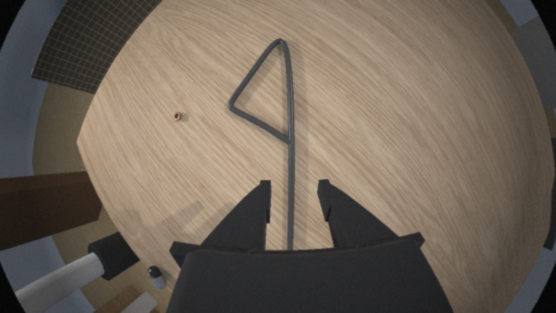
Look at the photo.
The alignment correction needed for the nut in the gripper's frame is 13.2 centimetres to the left and 2.3 centimetres up.
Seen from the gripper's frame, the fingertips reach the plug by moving 18.5 centimetres to the left, 17.7 centimetres down and 0.2 centimetres forward.
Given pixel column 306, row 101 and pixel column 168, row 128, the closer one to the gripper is pixel column 306, row 101.
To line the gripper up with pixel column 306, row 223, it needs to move 2.0 centimetres to the right.
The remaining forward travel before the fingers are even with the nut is 10.6 centimetres.
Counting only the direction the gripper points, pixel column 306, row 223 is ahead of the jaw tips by 4.4 centimetres.
